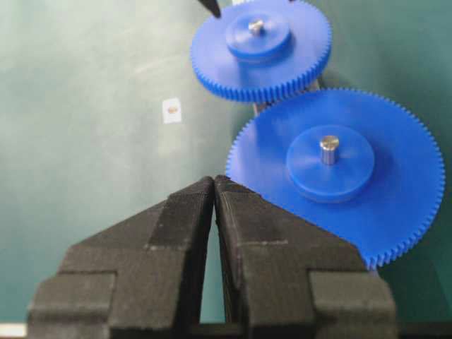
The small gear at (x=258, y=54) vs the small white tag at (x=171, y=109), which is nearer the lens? The small gear
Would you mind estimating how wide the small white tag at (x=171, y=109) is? ~1.8 cm
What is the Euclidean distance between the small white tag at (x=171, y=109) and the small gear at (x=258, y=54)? ~12.2 cm
